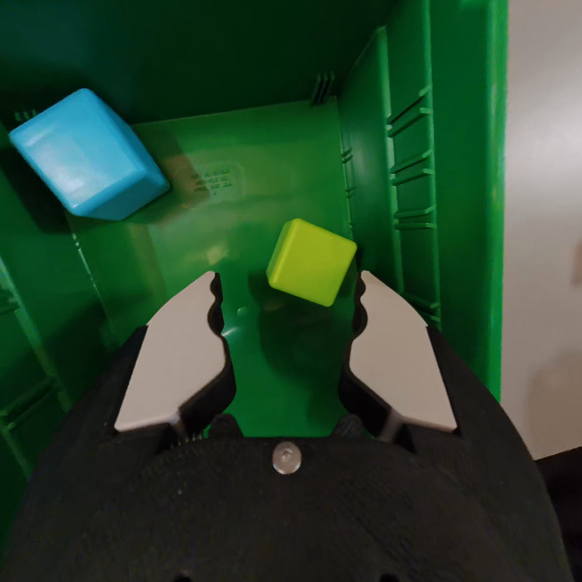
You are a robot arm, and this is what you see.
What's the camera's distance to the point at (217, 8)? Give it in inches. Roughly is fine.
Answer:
4 inches
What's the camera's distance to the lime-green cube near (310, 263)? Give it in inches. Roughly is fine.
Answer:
5 inches
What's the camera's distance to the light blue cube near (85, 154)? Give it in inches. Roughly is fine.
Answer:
4 inches
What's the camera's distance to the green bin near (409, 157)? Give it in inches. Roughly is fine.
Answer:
5 inches
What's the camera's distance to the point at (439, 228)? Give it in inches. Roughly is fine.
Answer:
4 inches
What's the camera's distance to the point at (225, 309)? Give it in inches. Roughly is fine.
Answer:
7 inches
